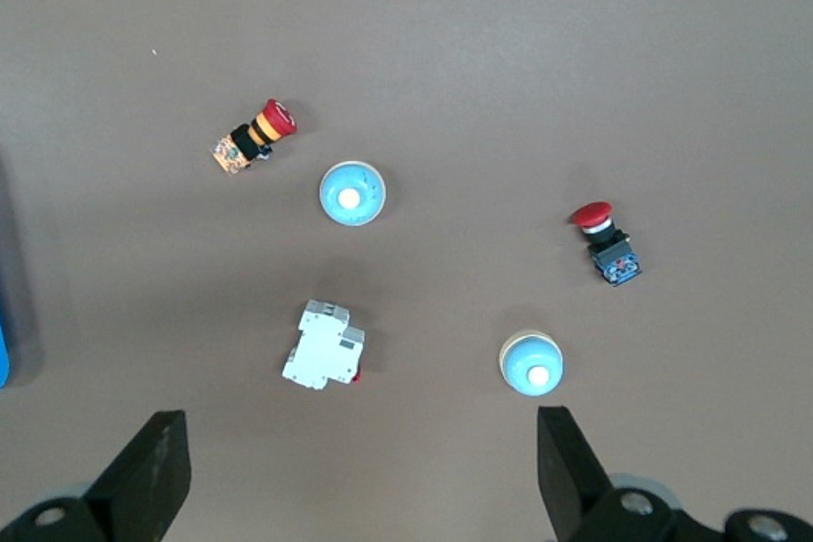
L/R of the red-capped pushbutton at (593, 215) w.r.t. gripper:
right
the red-capped pushbutton at (593, 215) forward distance from tips along the tool axis:
40 cm
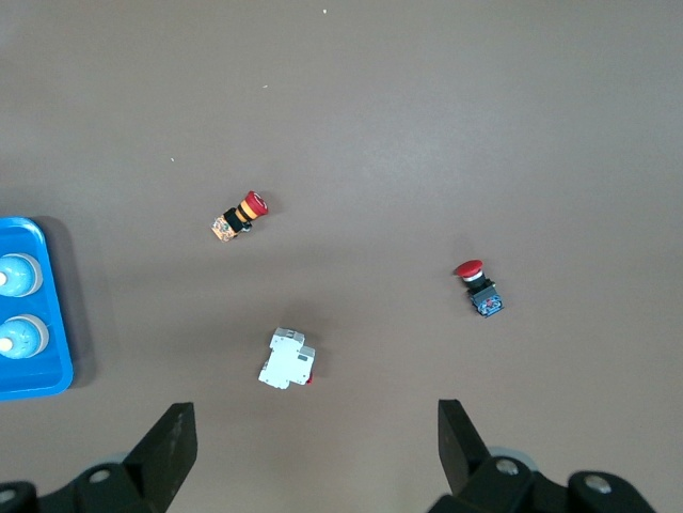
L/R of the white moulded circuit breaker w.r.t. gripper:
left
the white moulded circuit breaker forward distance from tips along the tool axis:
41 cm
